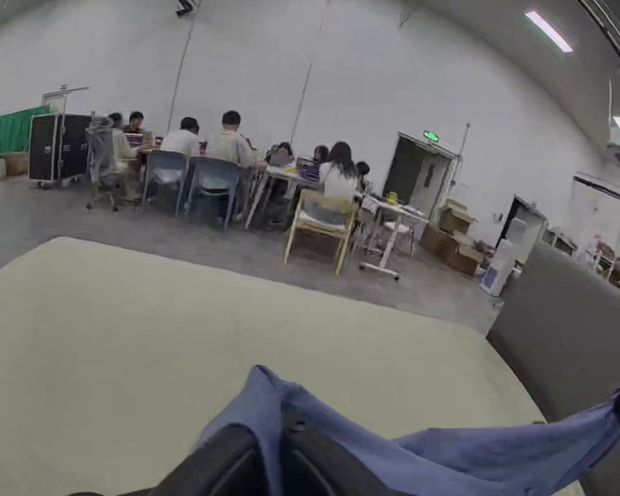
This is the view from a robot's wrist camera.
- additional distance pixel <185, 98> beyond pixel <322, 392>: 4.15 m
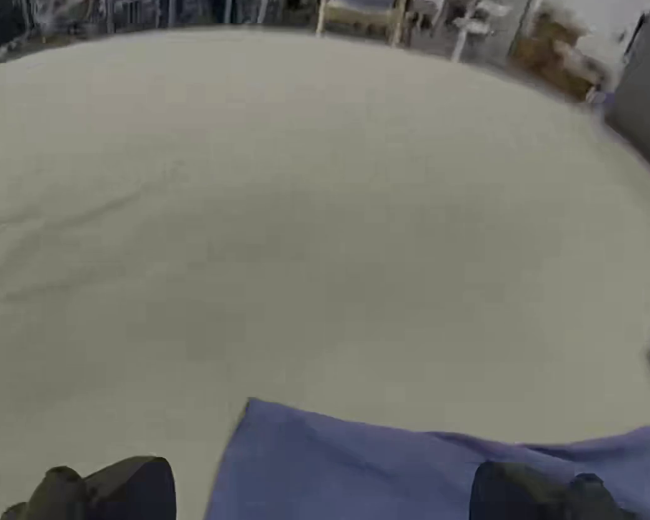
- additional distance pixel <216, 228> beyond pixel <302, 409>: 0.09 m
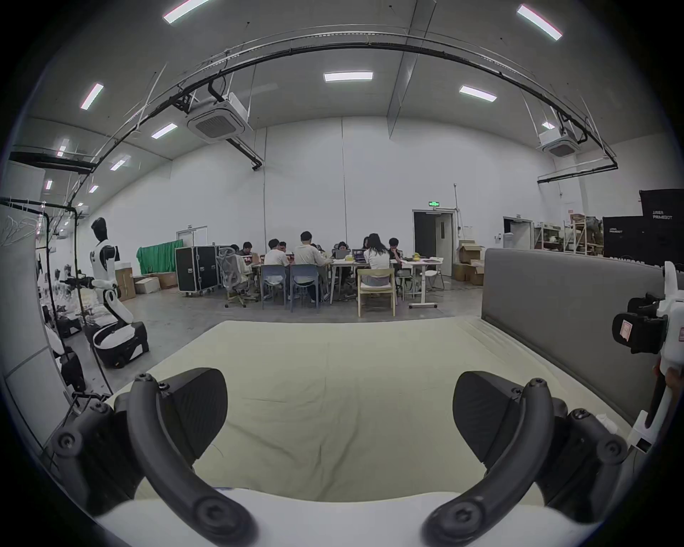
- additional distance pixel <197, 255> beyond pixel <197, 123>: 2.16 m
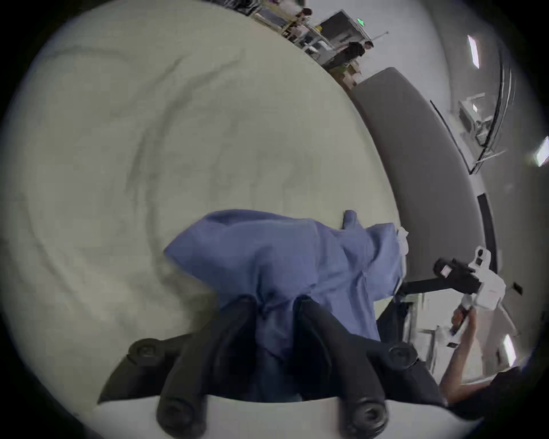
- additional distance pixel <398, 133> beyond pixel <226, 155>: 0.55 m
